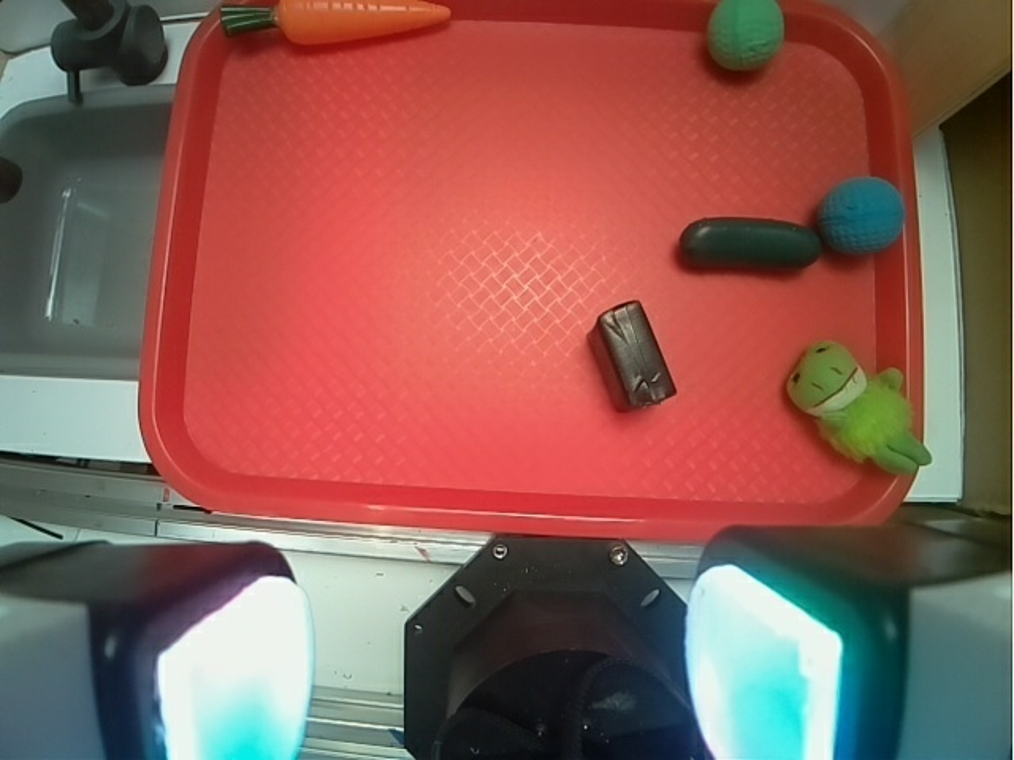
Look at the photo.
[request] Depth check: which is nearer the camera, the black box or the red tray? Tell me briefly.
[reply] That would be the black box.
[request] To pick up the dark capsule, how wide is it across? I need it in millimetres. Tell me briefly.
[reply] That'd be about 25 mm.
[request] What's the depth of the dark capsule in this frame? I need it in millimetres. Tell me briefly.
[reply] Somewhere near 250 mm.
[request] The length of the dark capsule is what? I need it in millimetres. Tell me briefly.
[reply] It's 71 mm long.
